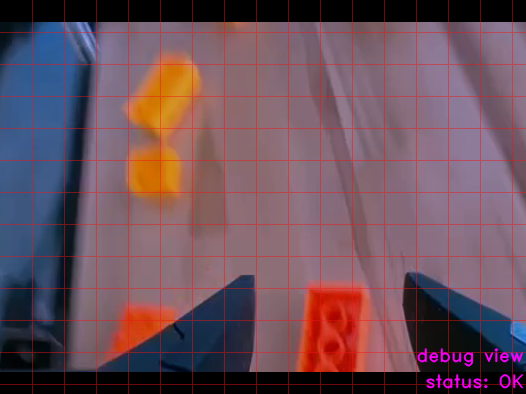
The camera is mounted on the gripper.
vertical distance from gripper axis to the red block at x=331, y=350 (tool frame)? down: 0.076 m
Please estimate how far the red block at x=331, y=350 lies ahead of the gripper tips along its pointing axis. 0.070 m
